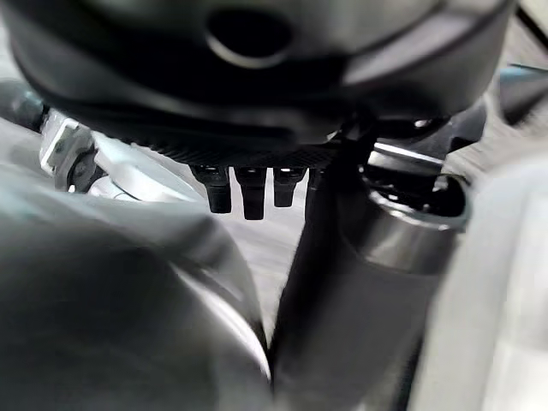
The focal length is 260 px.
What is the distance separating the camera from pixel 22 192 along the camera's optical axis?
0.404 ft

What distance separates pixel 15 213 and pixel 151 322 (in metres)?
0.074

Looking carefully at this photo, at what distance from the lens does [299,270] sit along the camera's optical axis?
9.5 centimetres

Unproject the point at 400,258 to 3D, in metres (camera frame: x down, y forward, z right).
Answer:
(0.011, 0.068, 0.030)

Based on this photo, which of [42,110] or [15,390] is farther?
[42,110]

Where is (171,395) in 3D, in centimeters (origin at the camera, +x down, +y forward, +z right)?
(6.4, 9.3, -4.1)

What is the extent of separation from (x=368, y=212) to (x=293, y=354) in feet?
0.218

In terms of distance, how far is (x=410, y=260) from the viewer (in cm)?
6.8

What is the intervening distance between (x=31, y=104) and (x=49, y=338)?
51.2 centimetres

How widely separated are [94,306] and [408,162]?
11.5 cm

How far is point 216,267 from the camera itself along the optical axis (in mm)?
152

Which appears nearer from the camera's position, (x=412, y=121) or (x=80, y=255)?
(x=412, y=121)

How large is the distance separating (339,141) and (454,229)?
0.127 ft

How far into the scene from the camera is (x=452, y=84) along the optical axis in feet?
0.177

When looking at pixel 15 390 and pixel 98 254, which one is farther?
pixel 98 254

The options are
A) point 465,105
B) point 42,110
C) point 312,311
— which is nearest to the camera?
point 465,105

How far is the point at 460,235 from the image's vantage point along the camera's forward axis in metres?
0.069

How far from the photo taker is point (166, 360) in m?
0.098

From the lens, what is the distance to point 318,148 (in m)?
0.080

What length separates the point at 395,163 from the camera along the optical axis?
0.236 ft

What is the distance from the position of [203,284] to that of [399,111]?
0.116 meters

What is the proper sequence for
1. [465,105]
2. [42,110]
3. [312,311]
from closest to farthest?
[465,105]
[312,311]
[42,110]

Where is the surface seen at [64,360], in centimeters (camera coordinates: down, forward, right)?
(4.4, 7.8, -6.8)
